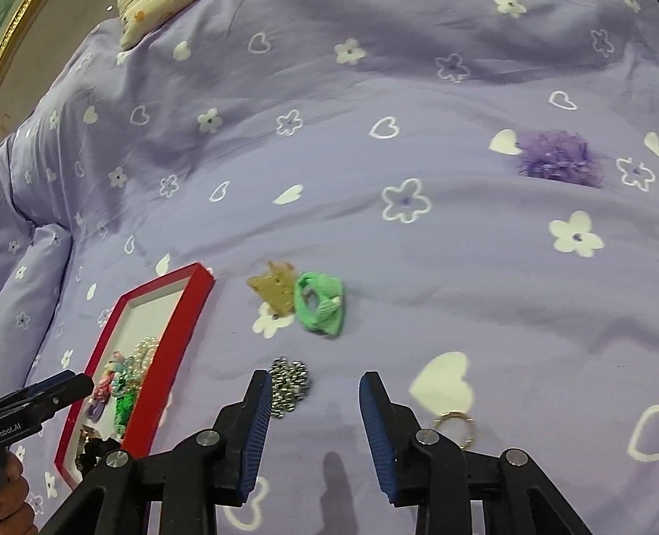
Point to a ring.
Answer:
(453, 427)

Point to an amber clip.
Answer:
[274,288]

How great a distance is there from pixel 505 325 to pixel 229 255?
0.286m

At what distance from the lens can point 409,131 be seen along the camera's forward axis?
0.328m

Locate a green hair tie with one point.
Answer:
[319, 306]

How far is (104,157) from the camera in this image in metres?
0.474

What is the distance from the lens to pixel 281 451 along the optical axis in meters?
0.170

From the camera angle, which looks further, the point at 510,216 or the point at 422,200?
the point at 422,200

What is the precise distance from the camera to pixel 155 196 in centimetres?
49.4

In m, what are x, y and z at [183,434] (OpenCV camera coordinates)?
(-0.119, 0.134, 0.206)

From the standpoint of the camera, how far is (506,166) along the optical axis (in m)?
0.248

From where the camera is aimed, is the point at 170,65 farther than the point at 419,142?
Yes

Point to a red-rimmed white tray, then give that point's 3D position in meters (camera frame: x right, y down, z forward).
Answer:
(184, 316), at (-0.146, 0.047, 0.284)

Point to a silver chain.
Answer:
(287, 386)

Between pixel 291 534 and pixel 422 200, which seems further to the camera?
pixel 422 200

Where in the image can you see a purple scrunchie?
(556, 157)

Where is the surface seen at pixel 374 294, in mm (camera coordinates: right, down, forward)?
(32, 19, 220)

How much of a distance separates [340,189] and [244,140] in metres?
0.231

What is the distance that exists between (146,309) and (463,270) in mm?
401

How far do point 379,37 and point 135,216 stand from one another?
20.23 inches

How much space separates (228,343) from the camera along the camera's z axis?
25.5cm

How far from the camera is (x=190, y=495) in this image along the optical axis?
49 millimetres

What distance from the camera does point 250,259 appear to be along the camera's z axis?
315 mm
